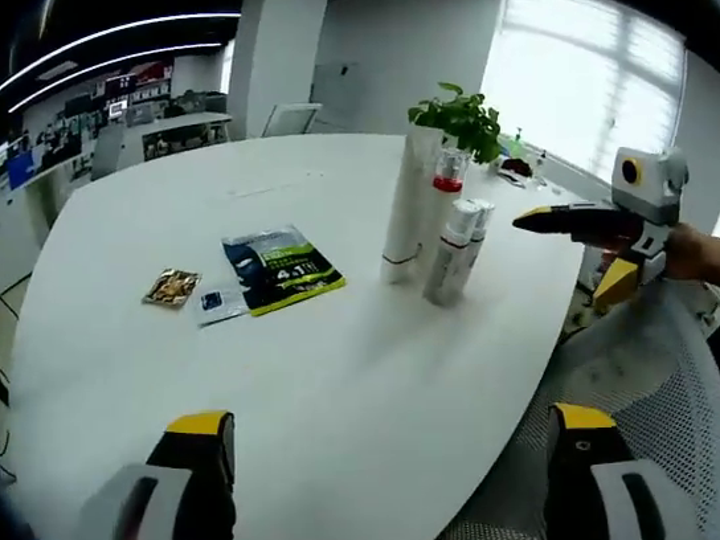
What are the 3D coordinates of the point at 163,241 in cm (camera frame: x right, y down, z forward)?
(-31.2, -4.8, 36.1)

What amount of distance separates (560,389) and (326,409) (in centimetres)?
25.9

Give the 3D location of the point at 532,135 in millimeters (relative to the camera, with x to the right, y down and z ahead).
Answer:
(1454, -1193, 1878)

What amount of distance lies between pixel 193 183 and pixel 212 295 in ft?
1.418

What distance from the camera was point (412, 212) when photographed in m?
0.293

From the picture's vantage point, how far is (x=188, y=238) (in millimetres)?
374

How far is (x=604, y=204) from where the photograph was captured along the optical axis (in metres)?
0.210

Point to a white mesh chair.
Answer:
[617,377]

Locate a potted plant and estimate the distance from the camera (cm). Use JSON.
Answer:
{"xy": [458, 121], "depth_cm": 84.9}

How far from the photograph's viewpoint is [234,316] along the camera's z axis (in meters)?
0.269

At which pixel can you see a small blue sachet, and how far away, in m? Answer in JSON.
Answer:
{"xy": [219, 305], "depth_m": 0.277}

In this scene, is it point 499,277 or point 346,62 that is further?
point 346,62

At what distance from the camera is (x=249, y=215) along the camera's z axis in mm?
449

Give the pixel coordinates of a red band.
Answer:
(448, 183)

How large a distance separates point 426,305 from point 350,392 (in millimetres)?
148

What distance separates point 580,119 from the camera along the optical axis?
4.918ft

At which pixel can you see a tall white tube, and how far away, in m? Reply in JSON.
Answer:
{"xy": [404, 219], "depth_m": 0.294}

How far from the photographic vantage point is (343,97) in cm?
304.4

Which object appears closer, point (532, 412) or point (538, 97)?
point (532, 412)

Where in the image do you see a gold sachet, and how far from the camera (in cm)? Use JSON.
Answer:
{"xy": [171, 287], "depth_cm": 28.4}

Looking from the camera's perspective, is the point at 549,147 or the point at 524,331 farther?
the point at 549,147

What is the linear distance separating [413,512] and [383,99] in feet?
10.852

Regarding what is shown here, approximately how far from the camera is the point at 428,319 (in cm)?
30.2
